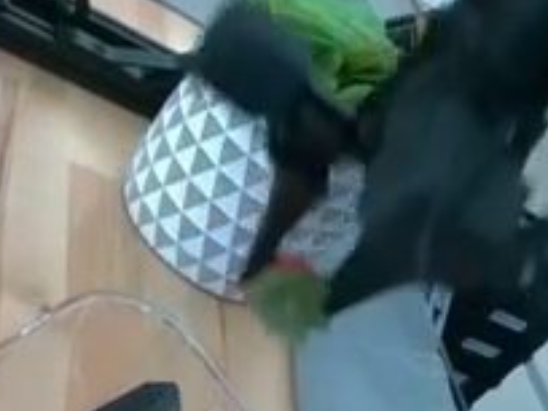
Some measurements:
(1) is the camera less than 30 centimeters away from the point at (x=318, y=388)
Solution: No
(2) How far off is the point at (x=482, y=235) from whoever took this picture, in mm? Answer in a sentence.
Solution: From where the picture was taken, the point at (x=482, y=235) is about 280 millimeters away.
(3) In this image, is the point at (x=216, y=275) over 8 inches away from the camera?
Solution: Yes
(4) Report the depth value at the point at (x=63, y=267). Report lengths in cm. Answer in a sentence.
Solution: The point at (x=63, y=267) appears at a camera distance of 45.0 centimeters.
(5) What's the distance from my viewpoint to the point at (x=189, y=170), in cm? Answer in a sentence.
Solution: The point at (x=189, y=170) has a depth from the camera of 47.7 centimeters.
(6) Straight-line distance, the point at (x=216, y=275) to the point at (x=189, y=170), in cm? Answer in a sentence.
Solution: Going straight from the point at (x=216, y=275) to the point at (x=189, y=170) covers 6.2 centimeters.
